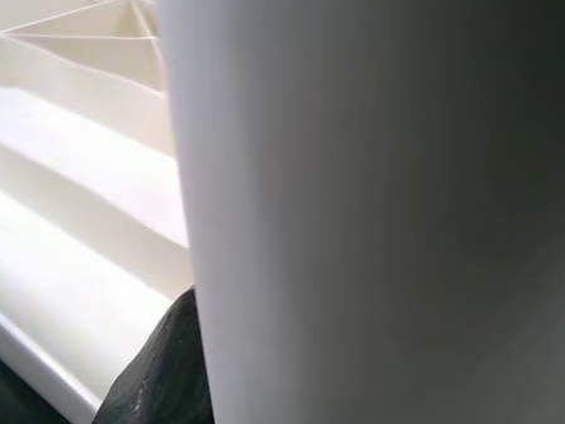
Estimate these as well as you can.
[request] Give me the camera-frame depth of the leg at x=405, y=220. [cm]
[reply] about 5.1 cm
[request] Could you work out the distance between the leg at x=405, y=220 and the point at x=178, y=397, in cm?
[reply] about 3.4 cm
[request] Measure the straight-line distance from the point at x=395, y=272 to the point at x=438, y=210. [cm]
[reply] about 0.8 cm
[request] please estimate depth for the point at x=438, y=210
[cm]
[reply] about 4.9 cm
